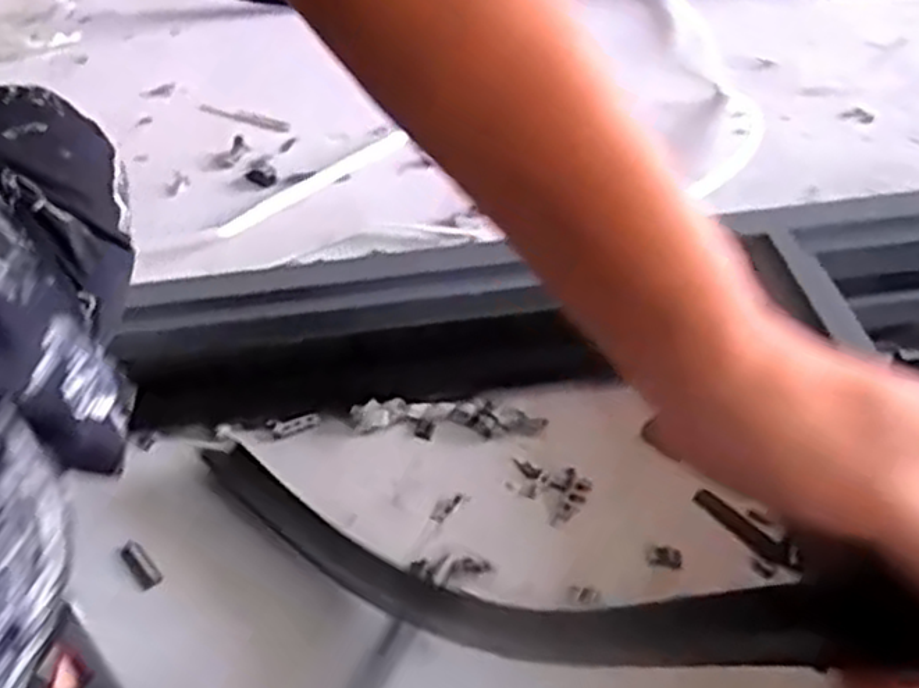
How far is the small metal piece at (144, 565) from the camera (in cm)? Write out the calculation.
Edges: (126, 542), (156, 585)
True size ~ 2.9 cm
Apparent size = sqrt((156 - 126)**2 + (585 - 542)**2) = 52 px
Focal length ~ 990 px
Depth = focal length * true size / apparent size = 990 * 2.9 / 52 = 55.2 cm
